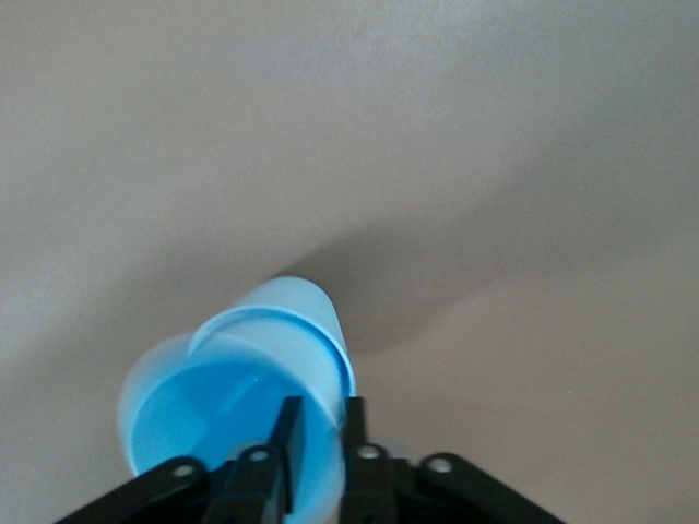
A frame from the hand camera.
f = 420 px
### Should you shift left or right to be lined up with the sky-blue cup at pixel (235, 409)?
Left

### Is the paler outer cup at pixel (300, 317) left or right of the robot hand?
Left

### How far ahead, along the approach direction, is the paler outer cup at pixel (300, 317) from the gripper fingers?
About 0.018 metres

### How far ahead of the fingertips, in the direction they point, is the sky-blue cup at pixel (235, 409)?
About 0.015 metres

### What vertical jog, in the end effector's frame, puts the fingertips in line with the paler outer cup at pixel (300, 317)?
Up by 0.035 metres

